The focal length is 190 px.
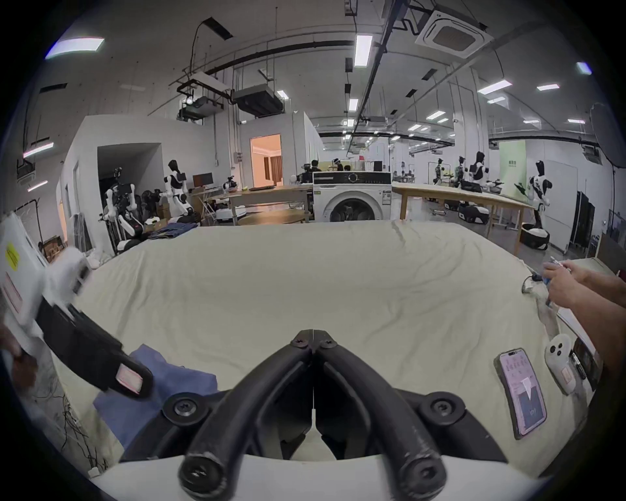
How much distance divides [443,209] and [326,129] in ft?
19.48

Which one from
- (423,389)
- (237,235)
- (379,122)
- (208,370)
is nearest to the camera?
(423,389)

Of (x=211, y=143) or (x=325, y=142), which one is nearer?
(x=211, y=143)

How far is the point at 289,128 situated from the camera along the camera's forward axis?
531.4 centimetres

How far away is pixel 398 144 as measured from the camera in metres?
6.27

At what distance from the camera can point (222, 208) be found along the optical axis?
3.76 m

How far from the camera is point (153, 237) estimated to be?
2.903 ft

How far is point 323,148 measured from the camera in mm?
7202

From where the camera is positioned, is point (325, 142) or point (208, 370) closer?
point (208, 370)

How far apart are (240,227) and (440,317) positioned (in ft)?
3.39

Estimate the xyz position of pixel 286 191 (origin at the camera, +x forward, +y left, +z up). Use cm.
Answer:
(146.7, 21.8, 48.3)

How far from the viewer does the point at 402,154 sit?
6358mm

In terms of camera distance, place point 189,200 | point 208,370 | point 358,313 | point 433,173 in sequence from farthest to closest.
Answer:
point 433,173
point 189,200
point 358,313
point 208,370

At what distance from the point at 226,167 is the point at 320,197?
542.4 centimetres

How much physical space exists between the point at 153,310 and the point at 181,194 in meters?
3.81

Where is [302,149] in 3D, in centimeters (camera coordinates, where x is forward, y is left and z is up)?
(558.6, 33.8, 335.1)

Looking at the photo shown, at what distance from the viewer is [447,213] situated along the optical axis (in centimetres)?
378.3

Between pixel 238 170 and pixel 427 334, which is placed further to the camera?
pixel 238 170

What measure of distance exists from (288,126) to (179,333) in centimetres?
664.3

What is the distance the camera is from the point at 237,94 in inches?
144.69

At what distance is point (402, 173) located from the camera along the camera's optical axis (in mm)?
6602

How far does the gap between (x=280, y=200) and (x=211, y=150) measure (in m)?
5.55

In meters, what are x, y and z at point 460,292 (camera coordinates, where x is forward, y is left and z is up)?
(0.343, -0.352, -0.099)
